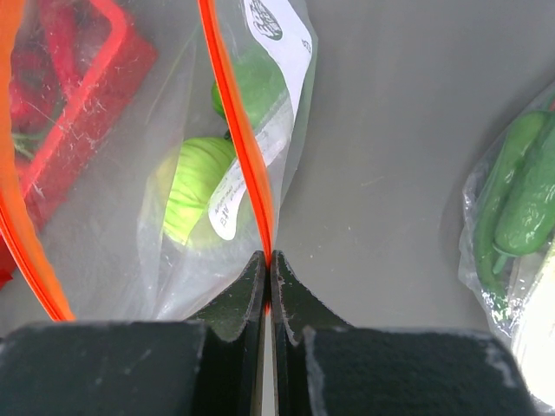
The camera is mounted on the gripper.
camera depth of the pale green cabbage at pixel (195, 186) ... 279 mm
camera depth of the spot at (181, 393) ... 30 mm
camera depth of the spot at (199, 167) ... 283 mm
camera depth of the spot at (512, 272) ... 254 mm
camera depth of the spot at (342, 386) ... 30 mm
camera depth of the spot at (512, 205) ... 250 mm
